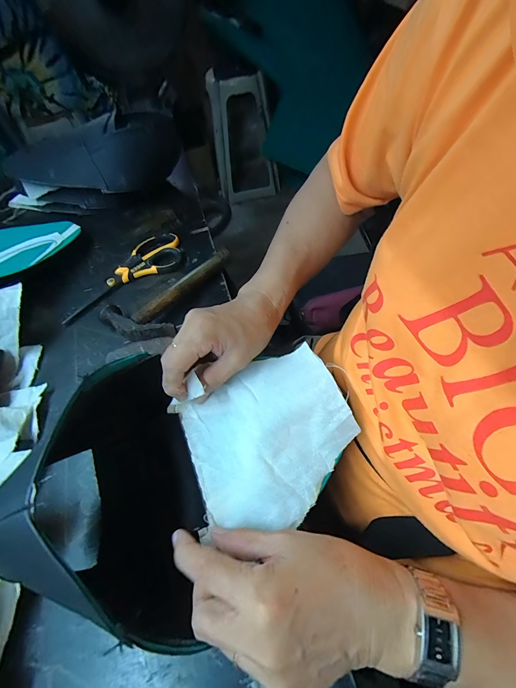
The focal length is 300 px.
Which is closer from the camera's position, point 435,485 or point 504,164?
point 504,164

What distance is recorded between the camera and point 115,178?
489mm

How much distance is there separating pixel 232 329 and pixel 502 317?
18.9 cm

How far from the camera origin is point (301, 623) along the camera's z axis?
16.2cm

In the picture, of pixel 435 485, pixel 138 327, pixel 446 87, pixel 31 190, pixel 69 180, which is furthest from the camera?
pixel 31 190

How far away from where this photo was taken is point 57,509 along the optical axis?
0.287 meters

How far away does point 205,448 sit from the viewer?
279 mm

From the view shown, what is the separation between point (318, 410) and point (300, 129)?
6.052 feet

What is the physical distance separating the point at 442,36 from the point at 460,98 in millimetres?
42

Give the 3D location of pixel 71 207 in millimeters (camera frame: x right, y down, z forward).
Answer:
(-330, -242, 537)

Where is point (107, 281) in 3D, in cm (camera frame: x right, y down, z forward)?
(-21.5, -8.9, 43.3)

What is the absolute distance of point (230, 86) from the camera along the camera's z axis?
50.97 inches

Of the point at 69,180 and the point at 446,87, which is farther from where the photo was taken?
the point at 69,180

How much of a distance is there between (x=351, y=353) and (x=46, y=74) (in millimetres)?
1811

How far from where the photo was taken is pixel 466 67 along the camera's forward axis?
0.166m

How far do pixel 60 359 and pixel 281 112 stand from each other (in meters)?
1.630

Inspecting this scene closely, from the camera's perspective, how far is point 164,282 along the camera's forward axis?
0.441 m

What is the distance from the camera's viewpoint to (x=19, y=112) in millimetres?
1363

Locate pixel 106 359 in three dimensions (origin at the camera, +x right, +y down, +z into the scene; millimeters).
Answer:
(-178, 18, 356)

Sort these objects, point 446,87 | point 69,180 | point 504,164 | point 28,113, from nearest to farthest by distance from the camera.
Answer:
point 504,164
point 446,87
point 69,180
point 28,113

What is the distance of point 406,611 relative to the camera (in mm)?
179

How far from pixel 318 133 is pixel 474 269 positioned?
1946mm

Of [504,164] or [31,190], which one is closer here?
[504,164]
